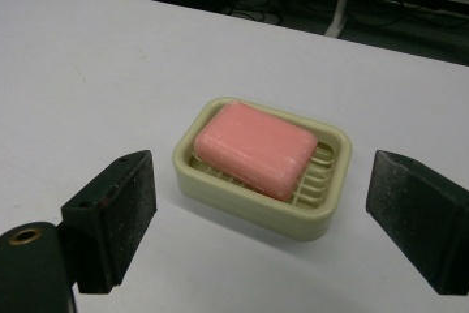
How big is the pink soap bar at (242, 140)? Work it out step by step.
Physical size ≈ 7.4 cm
Edges: (209, 124), (302, 170)
Size in pixels = √((302 - 209)² + (170 - 124)²) = 104 px
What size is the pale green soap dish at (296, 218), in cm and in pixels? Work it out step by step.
Physical size ≈ 12.0 cm
Edges: (182, 139), (340, 191)
Size in pixels = √((340 - 182)² + (191 - 139)²) = 166 px
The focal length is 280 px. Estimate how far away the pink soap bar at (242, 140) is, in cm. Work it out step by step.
Depth = focal length · physical size / size in pixels = 280 · 7.4 / 104 = 19.9 cm
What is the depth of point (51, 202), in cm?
22.6
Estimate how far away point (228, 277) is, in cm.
18.8
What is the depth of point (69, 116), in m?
0.28
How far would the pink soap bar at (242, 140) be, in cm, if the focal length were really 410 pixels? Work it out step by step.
Depth = focal length · physical size / size in pixels = 410 · 7.4 / 104 = 29.2 cm
